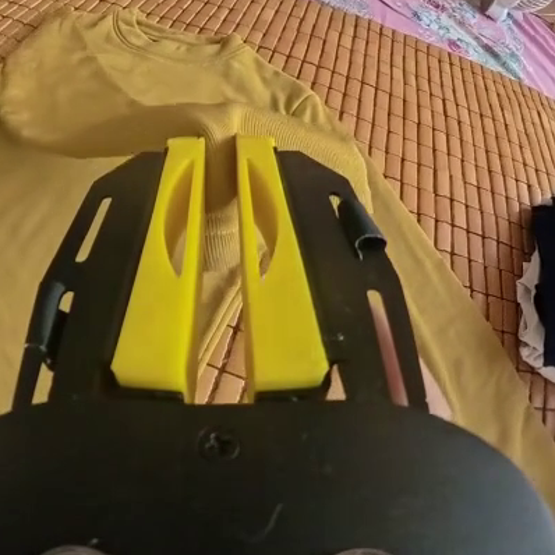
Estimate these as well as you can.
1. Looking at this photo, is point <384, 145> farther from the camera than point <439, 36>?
No.
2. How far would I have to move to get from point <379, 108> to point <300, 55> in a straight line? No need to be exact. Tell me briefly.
~141 millimetres
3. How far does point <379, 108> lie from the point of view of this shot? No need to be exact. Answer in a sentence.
It's about 492 millimetres away.
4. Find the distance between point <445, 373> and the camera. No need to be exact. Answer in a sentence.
It's roughly 366 millimetres from the lens.
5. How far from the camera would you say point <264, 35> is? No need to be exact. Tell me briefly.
About 501 millimetres from the camera.
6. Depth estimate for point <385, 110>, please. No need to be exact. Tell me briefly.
Looks like 494 millimetres.
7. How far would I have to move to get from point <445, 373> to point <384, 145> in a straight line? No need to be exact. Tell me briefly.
About 277 millimetres.
